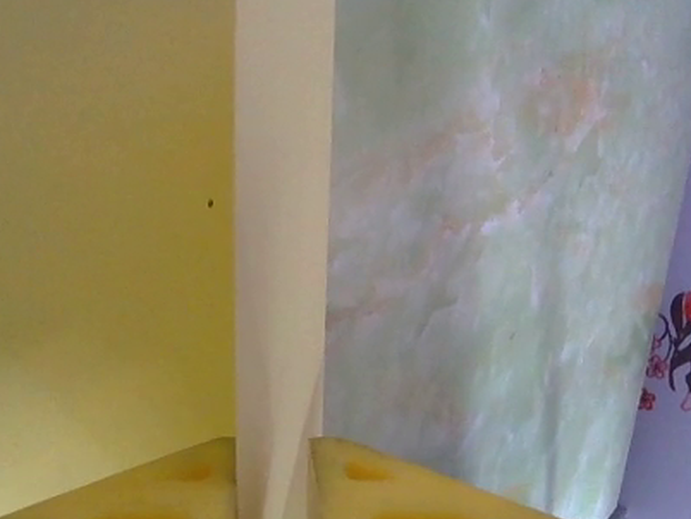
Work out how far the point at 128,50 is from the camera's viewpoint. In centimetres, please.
That's 11.2 centimetres.
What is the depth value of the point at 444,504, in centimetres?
7.5 centimetres.
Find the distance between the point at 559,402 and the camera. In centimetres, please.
Close to 39.6 centimetres.
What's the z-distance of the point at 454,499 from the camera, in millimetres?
Maybe 76 millimetres.
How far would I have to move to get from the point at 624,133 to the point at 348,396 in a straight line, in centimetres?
They're about 27.3 centimetres apart.
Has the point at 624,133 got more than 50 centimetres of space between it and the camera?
no
